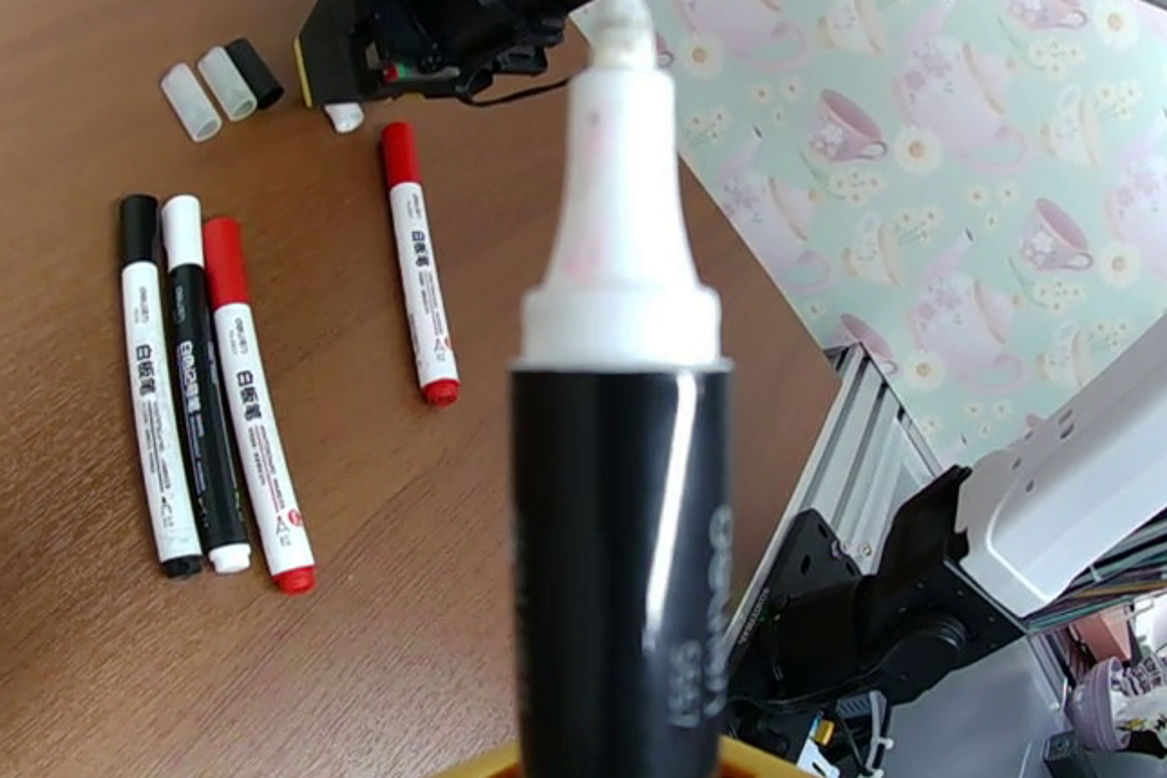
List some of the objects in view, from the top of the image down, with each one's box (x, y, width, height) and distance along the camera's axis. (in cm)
black marker cap: [224, 38, 58, 72]; 30.2 cm
white marker cap: [197, 45, 60, 76]; 28.7 cm
white marker cap: [161, 63, 62, 80]; 27.1 cm
red marker: [382, 123, 78, 284]; 31.4 cm
black marker cap: [119, 194, 40, 72]; 23.7 cm
white marker with black cap: [119, 194, 84, 385]; 20.8 cm
white marker cap: [161, 195, 43, 76]; 25.0 cm
red marker: [203, 217, 112, 376]; 23.3 cm
white marker cap: [208, 545, 43, 29]; 21.9 cm
black marker cap: [161, 555, 42, 24]; 21.0 cm

